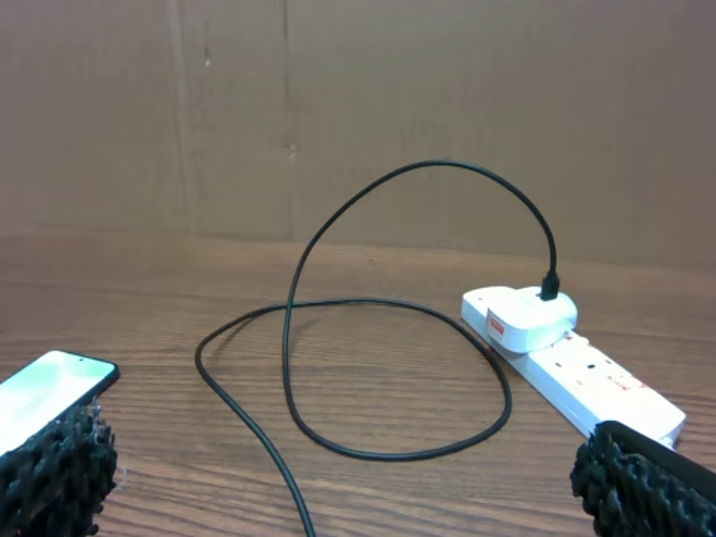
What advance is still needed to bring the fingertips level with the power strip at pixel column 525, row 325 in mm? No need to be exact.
Looks like 252 mm.

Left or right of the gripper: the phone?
Left, that's it.

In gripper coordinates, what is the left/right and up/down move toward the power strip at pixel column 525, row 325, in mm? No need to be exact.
The gripper should go 130 mm to the right and 127 mm down.

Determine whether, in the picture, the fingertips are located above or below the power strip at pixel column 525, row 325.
In the picture, the fingertips are below the power strip at pixel column 525, row 325.

